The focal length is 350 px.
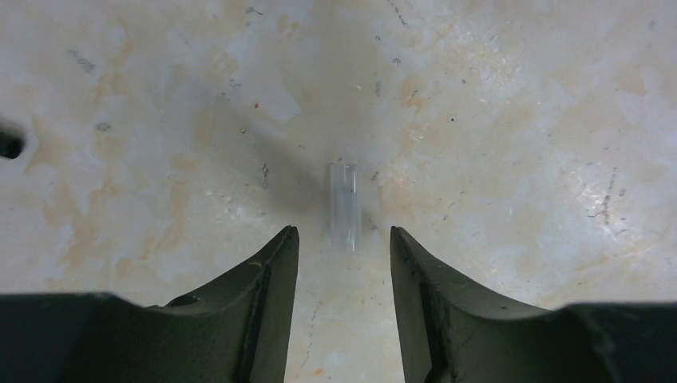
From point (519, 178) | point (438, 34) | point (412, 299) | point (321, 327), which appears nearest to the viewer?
point (412, 299)

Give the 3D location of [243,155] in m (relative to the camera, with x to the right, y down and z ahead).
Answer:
(-0.044, -0.016, 0.151)

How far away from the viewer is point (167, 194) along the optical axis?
15.5cm

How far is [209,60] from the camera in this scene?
0.135 meters

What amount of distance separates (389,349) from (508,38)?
6.79 inches

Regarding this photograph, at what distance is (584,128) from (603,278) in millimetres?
94

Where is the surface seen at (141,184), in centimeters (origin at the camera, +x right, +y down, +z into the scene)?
(-9.0, -0.3, 15.2)

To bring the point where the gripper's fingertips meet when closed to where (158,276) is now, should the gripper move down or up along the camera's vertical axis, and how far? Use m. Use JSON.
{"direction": "down", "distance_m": 0.023}

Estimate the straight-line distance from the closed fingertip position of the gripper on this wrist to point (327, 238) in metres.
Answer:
0.023

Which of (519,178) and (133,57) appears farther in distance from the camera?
(519,178)

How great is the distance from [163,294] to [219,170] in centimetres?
7.6

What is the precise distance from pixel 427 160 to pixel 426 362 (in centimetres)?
10.0

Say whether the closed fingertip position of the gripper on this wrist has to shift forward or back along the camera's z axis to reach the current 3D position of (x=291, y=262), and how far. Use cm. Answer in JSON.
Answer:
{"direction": "back", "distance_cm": 2.5}

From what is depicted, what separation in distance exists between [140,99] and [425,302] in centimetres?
13.4

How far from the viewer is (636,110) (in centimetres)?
15.7

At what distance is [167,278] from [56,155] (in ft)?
0.239

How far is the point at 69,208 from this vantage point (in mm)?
154

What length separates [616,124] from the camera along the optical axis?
159 millimetres

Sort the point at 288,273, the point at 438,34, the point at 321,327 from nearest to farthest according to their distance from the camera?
the point at 288,273 → the point at 438,34 → the point at 321,327

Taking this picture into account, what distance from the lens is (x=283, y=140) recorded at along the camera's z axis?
15.0 centimetres

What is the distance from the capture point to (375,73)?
14.2 centimetres

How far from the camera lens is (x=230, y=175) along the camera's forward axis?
15.4 cm

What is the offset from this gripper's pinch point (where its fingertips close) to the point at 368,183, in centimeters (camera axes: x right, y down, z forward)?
(1.1, -2.3, 1.2)

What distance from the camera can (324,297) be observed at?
184 mm

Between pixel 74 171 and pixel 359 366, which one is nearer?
pixel 74 171

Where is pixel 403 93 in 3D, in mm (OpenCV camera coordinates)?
(25, -42, 146)

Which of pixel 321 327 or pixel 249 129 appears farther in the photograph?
pixel 321 327
